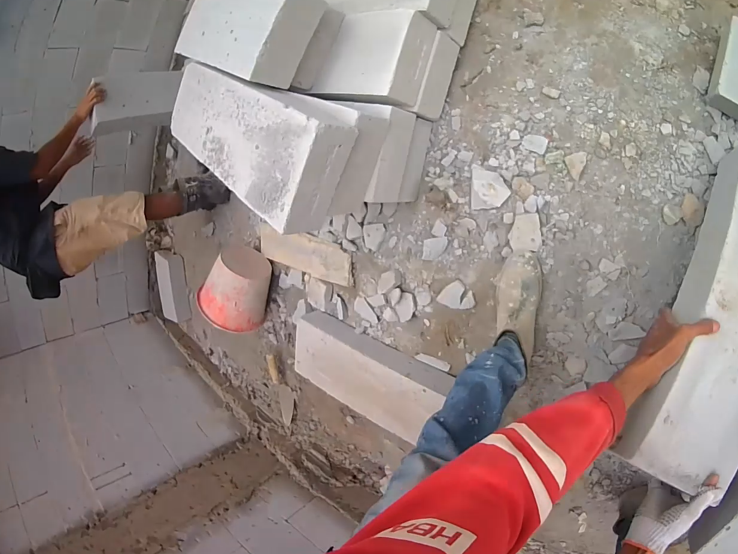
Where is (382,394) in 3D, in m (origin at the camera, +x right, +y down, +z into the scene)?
(0.030, 0.316, 0.960)

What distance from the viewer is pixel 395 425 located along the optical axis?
0.94m

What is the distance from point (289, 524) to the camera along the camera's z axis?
1.09 meters

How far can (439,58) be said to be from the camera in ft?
2.29

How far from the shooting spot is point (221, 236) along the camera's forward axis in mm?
1531

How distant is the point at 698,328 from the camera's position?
317mm

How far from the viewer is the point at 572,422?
306mm

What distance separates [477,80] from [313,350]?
34.73 inches

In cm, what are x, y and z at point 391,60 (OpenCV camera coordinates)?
(2.4, -42.3, 63.0)

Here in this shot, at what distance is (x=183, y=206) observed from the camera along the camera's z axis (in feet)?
4.10

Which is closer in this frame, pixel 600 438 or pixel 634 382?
pixel 600 438

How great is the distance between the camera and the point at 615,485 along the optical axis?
0.69 metres

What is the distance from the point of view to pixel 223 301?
1.18 metres

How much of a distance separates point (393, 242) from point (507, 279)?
0.32 metres

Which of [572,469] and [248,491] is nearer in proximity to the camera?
[572,469]

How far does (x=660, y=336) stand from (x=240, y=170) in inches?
29.48

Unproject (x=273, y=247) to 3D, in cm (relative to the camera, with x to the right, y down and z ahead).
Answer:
(-34.6, -10.4, 128.5)

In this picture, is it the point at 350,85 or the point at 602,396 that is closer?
the point at 602,396

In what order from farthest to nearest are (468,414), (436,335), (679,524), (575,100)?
(436,335) > (575,100) > (468,414) > (679,524)

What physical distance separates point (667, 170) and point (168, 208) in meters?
1.49

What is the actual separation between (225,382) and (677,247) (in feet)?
6.10

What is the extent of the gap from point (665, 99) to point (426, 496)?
835 mm

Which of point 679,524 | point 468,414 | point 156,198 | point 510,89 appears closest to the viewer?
point 679,524
